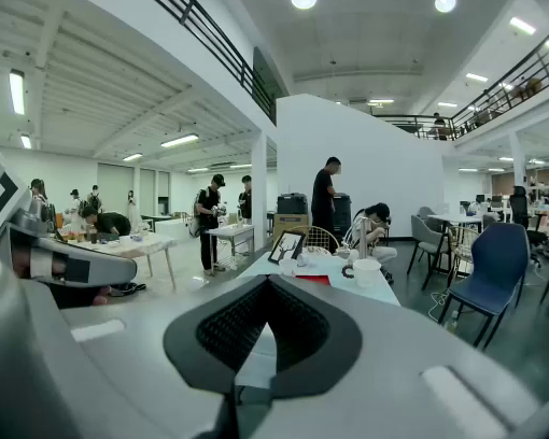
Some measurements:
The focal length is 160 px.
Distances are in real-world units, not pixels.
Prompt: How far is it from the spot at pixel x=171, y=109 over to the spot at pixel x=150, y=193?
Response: Roughly 165in

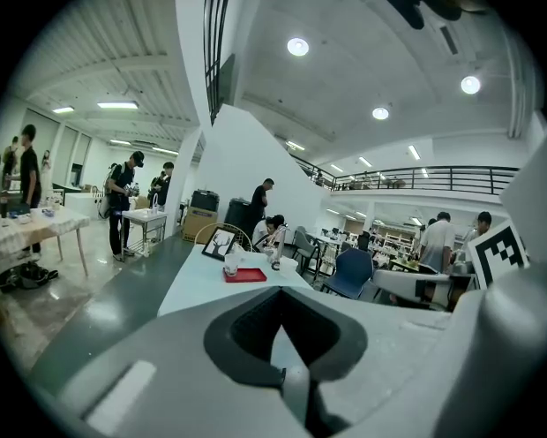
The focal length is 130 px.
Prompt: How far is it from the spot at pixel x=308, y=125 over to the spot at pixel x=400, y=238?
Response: Roughly 212in

